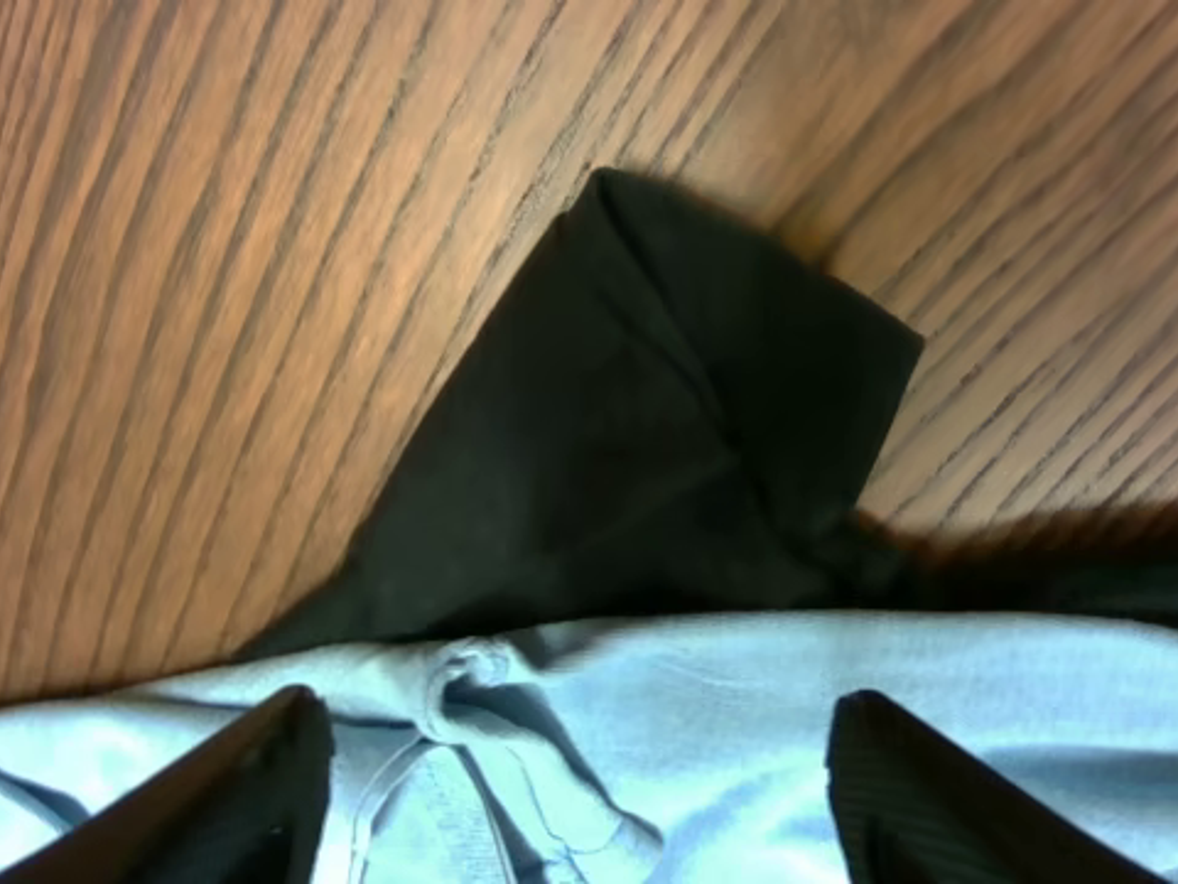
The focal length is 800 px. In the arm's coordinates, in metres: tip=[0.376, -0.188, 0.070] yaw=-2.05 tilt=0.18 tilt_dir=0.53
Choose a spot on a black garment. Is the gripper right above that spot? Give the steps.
Black garment: at (629, 475)
Spot straight below the gripper: (635, 491)
Gap right in the picture ≈ -0.001 m
Gap up in the picture ≈ 0.003 m
Picture right, in the arm's axes = (cos(yaw), sin(yaw)) = (cos(-2.05), sin(-2.05)) = (-0.461, -0.887)
Picture up, in the arm's axes = (-sin(yaw), cos(yaw)) = (0.887, -0.461)
Move = gap right * picture right + gap up * picture up = -0.001 * (-0.461, -0.887) + 0.003 * (0.887, -0.461) = (0.003, 0.000) m
Goal = tip + move = (0.376, -0.188) + (0.003, 0.000) = (0.379, -0.188) m
Length of the move = sqrt(0.003^2 + 0.000^2) = 0.003 m
Lined up (within 0.02 m)? 0.003 < 0.02, so yes
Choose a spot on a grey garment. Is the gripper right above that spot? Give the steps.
Grey garment: at (592, 750)
Spot straight below the gripper: (635, 491)
Gap right in the picture ≈ -0.008 m
Gap up in the picture ≈ -0.061 m
Picture right, in the arm's axes = (cos(yaw), sin(yaw)) = (cos(-2.05), sin(-2.05)) = (-0.461, -0.887)
Picture up, in the arm's axes = (-sin(yaw), cos(yaw)) = (0.887, -0.461)
Move = gap right * picture right + gap up * picture up = -0.008 * (-0.461, -0.887) + (-0.061) * (0.887, -0.461) = (-0.050, 0.035) m
Goal = tip + move = (0.376, -0.188) + (-0.050, 0.035) = (0.326, -0.153) m
Length of the move = sqrt((-0.050)^2 + 0.035^2) = 0.061 m
Lined up (within 0.02 m)? 0.061 >= 0.02, so no
